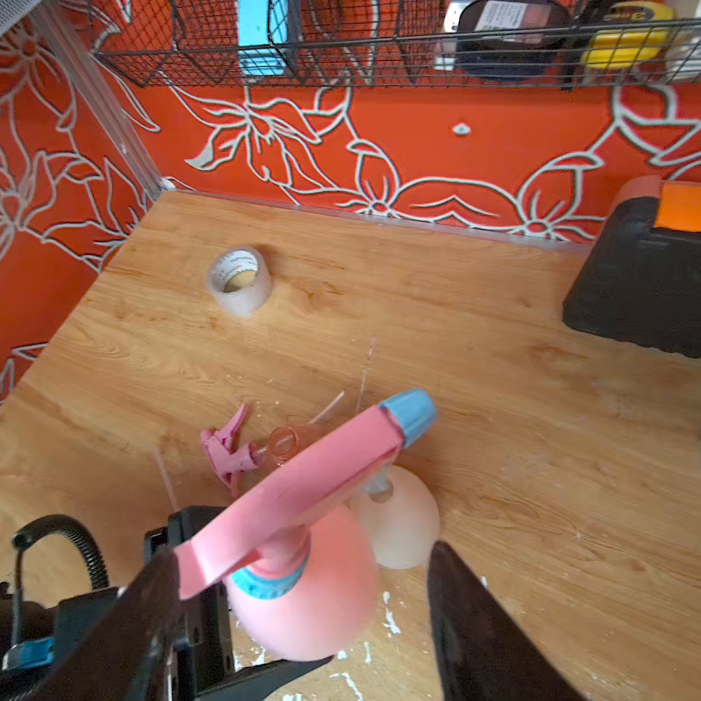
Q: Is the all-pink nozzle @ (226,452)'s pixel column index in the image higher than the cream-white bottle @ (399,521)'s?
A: no
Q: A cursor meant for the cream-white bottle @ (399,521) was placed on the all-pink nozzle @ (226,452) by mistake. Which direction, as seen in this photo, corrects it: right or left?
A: right
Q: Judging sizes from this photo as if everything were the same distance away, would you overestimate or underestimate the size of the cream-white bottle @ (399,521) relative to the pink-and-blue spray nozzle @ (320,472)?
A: underestimate
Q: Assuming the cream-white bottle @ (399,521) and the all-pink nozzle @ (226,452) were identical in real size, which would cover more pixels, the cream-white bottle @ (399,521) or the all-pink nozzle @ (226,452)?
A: the cream-white bottle
